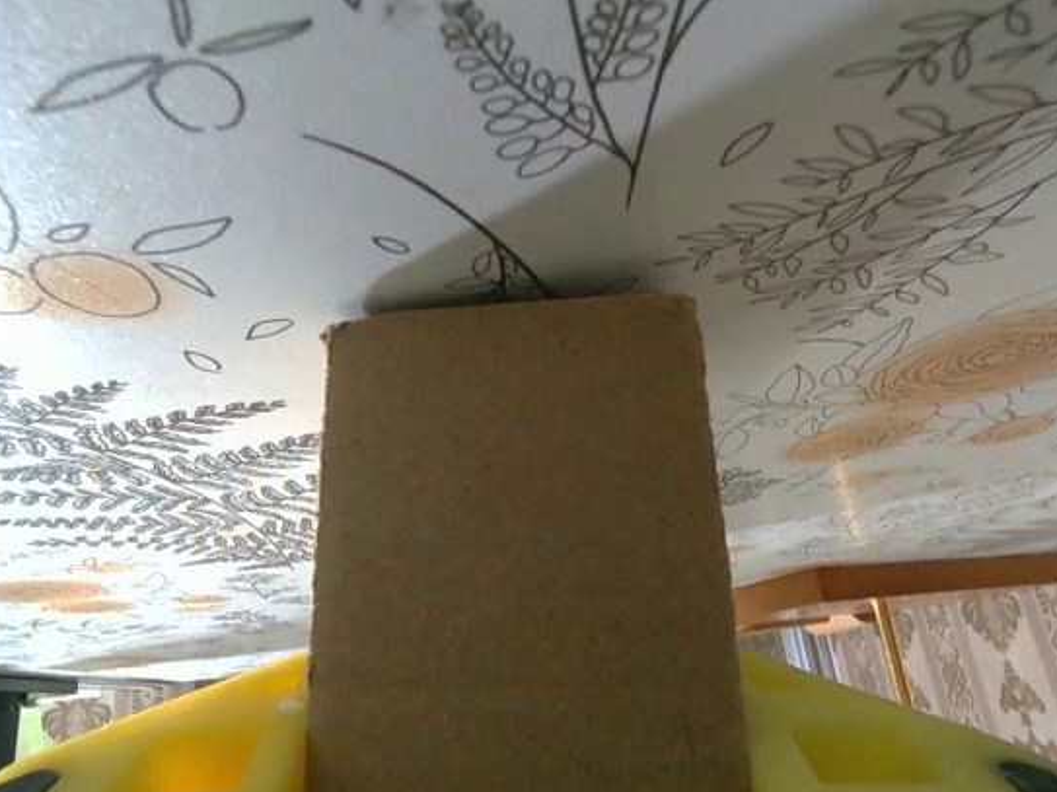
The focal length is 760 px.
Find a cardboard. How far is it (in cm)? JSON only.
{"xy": [526, 703], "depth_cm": 7.1}
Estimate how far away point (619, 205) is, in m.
0.072
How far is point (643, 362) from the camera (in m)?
0.079
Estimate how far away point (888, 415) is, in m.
0.148
